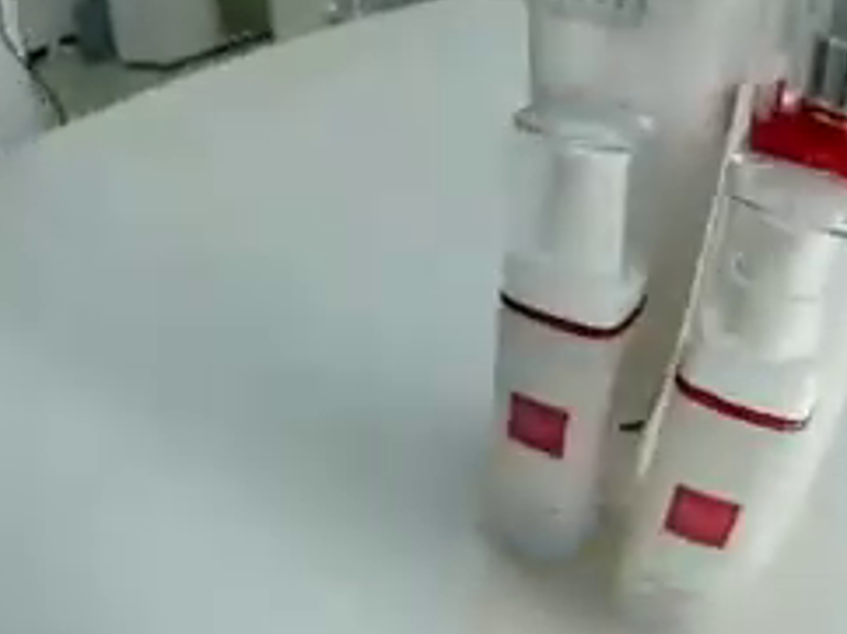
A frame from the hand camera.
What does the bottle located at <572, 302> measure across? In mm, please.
28

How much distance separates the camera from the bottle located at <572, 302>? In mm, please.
144

